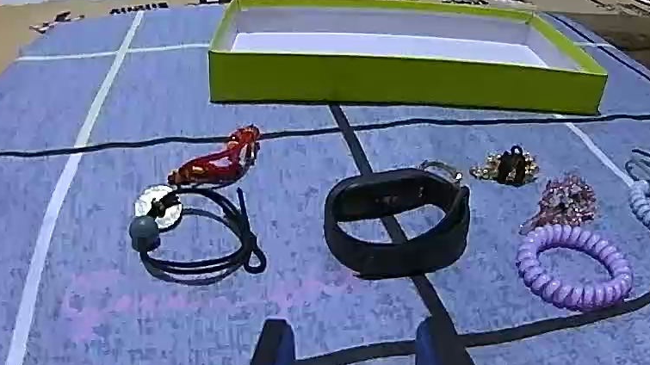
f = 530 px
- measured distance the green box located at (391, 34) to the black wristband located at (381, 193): 26.7 centimeters
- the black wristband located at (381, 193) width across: 6.2 centimeters
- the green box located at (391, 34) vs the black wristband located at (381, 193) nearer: the black wristband
